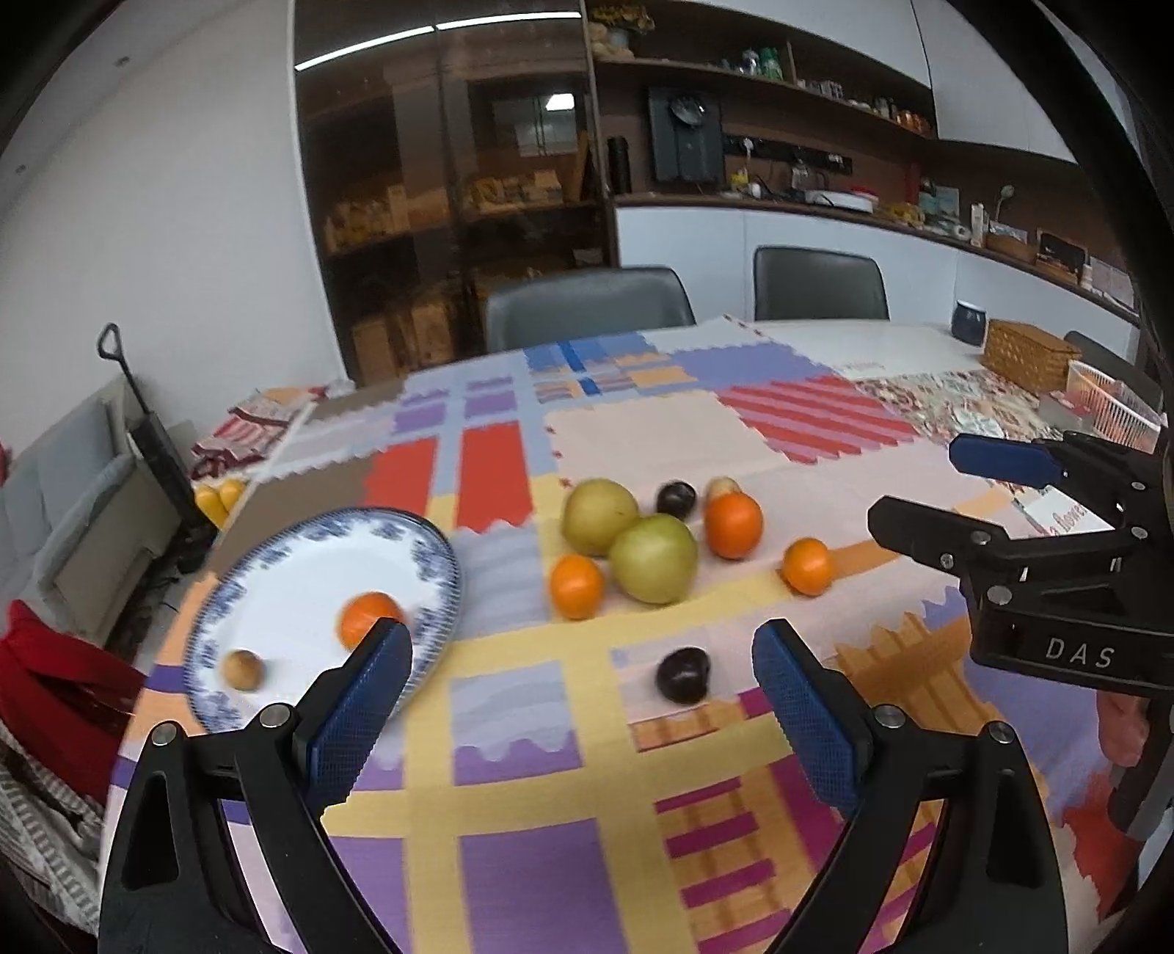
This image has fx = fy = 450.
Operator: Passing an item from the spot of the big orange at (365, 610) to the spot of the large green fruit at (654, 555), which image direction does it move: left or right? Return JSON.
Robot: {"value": "right"}
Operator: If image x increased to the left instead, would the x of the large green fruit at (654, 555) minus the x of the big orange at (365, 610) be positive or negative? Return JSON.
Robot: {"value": "negative"}
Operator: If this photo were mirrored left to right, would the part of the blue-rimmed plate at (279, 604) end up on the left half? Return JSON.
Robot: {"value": "no"}
